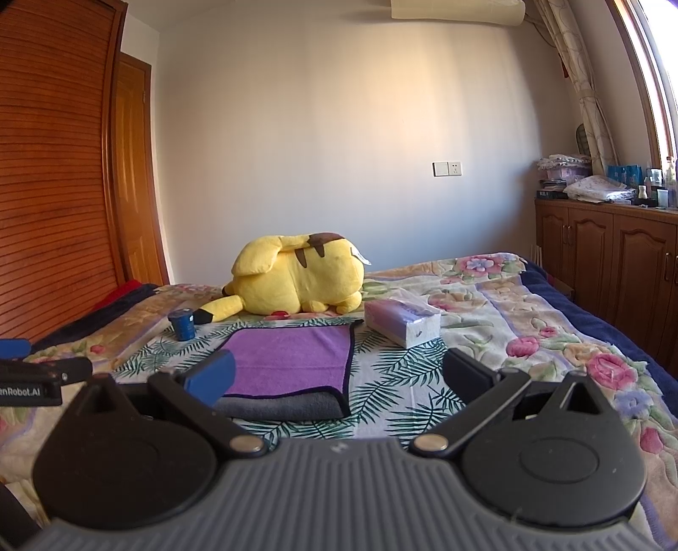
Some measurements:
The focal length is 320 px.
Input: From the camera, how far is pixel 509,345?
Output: 0.56 m
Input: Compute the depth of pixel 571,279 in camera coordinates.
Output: 1.34 m
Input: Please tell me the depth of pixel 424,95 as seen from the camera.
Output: 1.60 m
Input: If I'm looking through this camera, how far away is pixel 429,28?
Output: 1.47 m
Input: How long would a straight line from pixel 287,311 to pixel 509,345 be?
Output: 0.58 m
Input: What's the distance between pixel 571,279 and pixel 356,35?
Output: 1.91 m
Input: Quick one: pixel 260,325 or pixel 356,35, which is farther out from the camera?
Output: pixel 356,35
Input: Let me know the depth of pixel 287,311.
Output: 0.86 m
